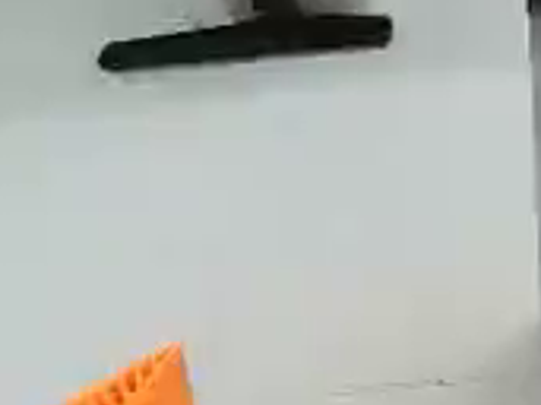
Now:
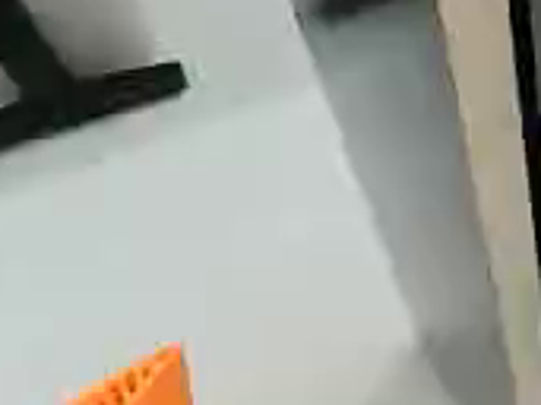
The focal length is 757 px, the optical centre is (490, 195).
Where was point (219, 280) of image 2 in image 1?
[381, 222]
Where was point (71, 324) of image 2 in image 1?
[249, 225]
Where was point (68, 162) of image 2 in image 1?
[277, 85]
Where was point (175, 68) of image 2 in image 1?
[386, 22]
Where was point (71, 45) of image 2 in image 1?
out of view
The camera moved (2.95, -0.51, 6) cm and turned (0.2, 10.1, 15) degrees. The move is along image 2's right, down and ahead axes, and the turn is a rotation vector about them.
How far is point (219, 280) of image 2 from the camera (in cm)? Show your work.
In image 1: (381, 222)
Lens distortion: small
Without the rotation = (381, 222) rotated by (-0.2, -10.1, -15) degrees = (253, 272)
Parallax in x = 253 - 219 = 34 px
Pixels from centre = 253 - 490 = -237 px
Depth = (focal length × move right - pixels from centre × move ahead) / parallax = (757 × 2.95 - (-237) × 6) / 34 = (2233.15 - (-1422)) / 34 = 3655.15 / 34 = 107.5 cm
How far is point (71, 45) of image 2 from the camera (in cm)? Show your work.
In image 1: out of view, so can't triangulate
Estimated depth ≈ 125.7 cm
